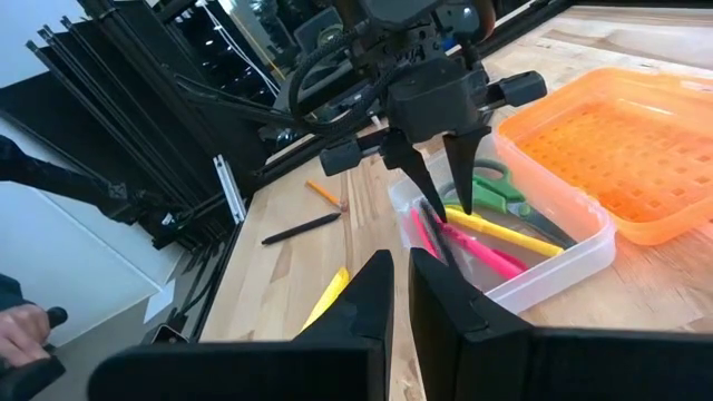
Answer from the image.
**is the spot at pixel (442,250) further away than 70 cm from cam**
No.

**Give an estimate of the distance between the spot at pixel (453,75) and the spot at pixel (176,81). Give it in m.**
0.631

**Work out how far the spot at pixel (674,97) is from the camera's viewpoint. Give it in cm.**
31.2

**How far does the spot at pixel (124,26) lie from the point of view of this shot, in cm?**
61.7

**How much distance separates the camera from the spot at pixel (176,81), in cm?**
67.9

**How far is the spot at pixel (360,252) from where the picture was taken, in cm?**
41.6

